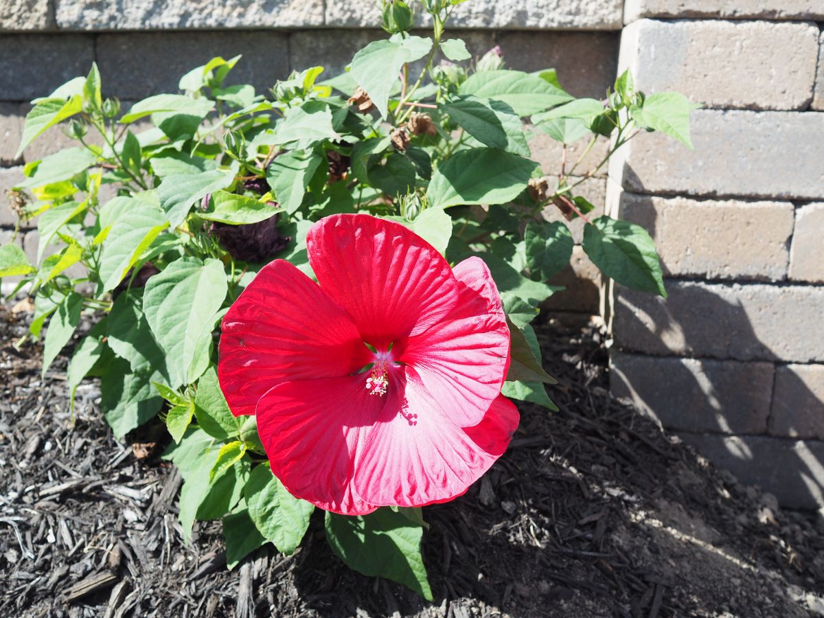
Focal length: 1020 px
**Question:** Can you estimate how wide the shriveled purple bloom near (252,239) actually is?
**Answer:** 7.4 centimetres.

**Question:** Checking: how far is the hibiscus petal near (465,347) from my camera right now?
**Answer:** 79.8 centimetres.

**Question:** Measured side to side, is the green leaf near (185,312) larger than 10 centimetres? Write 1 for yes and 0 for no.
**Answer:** 0

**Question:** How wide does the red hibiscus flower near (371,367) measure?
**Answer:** 23.2 centimetres.

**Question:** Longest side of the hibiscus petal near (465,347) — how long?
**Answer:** 12.7 centimetres.

